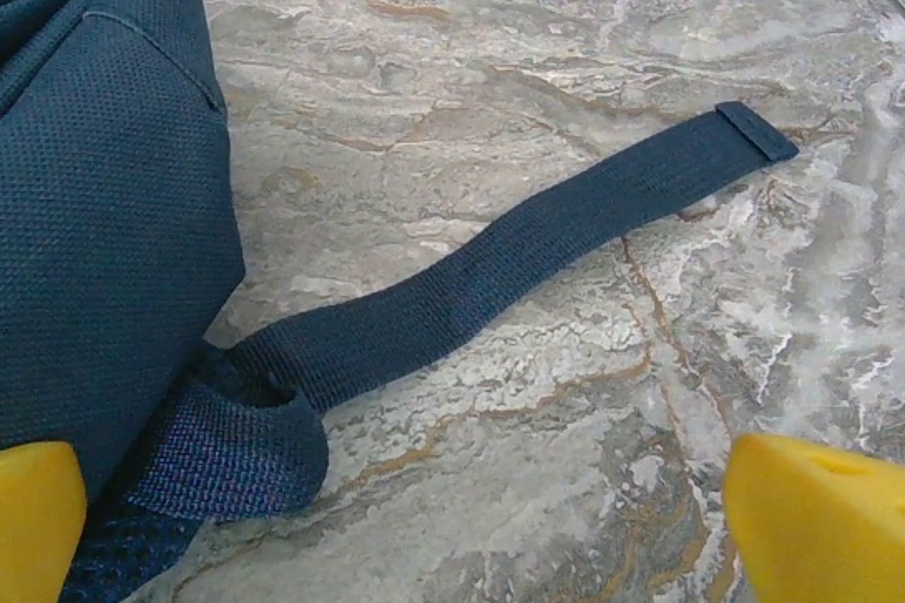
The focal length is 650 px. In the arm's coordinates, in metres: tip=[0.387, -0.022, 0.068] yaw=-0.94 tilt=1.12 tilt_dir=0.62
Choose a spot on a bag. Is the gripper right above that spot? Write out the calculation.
Bag: pixel (32, 210)
Spot straight below the gripper: (400, 554)
Error right in the picture ~ -0.053 m
Error up in the picture ~ 0.030 m
Picture right, in the arm's axes = (cos(yaw), sin(yaw)) = (cos(-0.94), sin(-0.94)) = (0.590, -0.808)
Picture up, in the arm's axes = (-sin(yaw), cos(yaw)) = (0.808, 0.590)
Move = error right * picture right + error up * picture up = -0.053 * (0.590, -0.808) + 0.030 * (0.808, 0.590) = (-0.007, 0.061) m
Target = tip + move = (0.387, -0.022) + (-0.007, 0.061) = (0.380, 0.039) m
Length of the move = sqrt((-0.007)**2 + 0.061**2) = 0.061 m
Lined up (within 0.02 m)? 0.061 >= 0.02, so no
